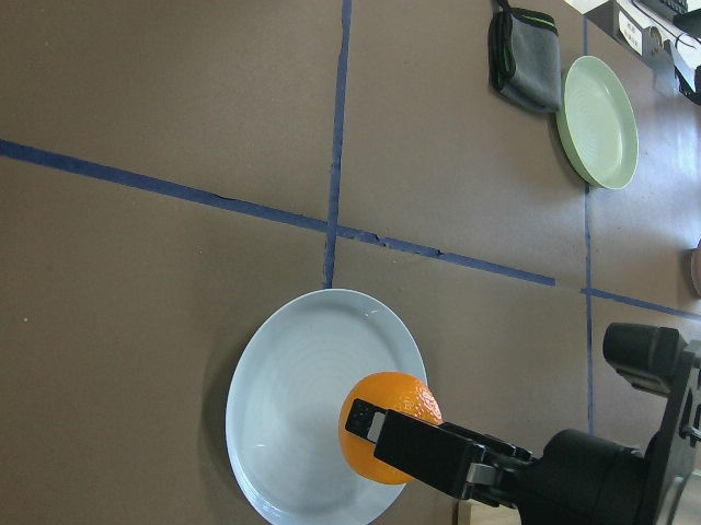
Distance, the point at (491, 30) to the point at (645, 353)? Give it in centimetres. A rough figure will do.

47

Distance, the point at (682, 208) to the point at (167, 373)? Give it in centimetres. A rough figure will do.

88

Distance, the point at (501, 407) to the point at (291, 211)? Give it in centimetres. A rough figure will do.

31

I'd like the distance from the camera to the point at (291, 211). Give it in centimetres. A rough figure will do.

42

From where the camera is, is the point at (535, 374) the more distant one compared to the point at (682, 208)? True or false?

False

Give the depth of the point at (167, 373) relative to the camera. Give it in centimetres. A rough figure will do.

35

depth from camera for the point at (645, 353)
Give it in centimetres. A rough figure will do.

26

